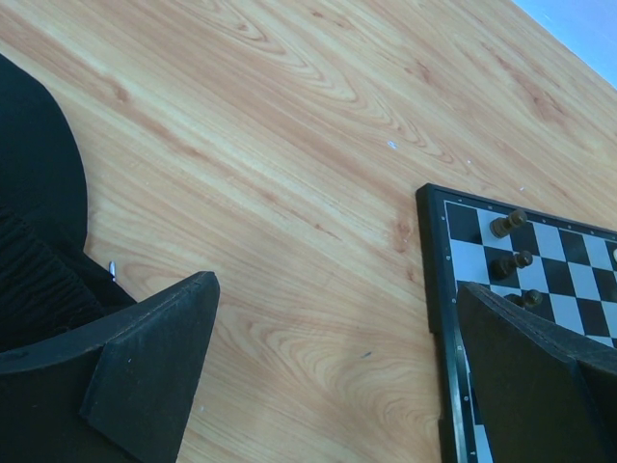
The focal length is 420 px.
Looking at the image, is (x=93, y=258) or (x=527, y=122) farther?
(x=527, y=122)

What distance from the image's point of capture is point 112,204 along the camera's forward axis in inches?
9.41

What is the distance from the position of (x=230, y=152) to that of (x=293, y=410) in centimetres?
16.5

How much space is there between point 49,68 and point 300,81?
16.5 centimetres

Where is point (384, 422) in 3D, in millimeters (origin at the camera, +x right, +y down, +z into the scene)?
(46, 115, 247)

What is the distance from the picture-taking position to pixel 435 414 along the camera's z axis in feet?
0.86

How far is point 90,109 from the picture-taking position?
0.26 meters

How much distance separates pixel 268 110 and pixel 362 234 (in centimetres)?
11.3

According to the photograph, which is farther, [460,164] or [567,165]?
[567,165]

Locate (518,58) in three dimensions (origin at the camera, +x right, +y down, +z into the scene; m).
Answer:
(0.250, -0.206, 0.477)

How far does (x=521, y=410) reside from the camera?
0.09 metres

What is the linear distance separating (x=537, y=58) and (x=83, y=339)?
57.6cm

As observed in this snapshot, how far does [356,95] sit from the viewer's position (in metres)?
0.35

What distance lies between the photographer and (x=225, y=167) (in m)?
0.27

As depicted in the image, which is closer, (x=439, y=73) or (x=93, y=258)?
(x=93, y=258)

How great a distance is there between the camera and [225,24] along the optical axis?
32.1 centimetres

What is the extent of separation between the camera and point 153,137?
10.38 inches

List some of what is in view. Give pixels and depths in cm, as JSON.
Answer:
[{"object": "board", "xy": [438, 289], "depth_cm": 28.2}]
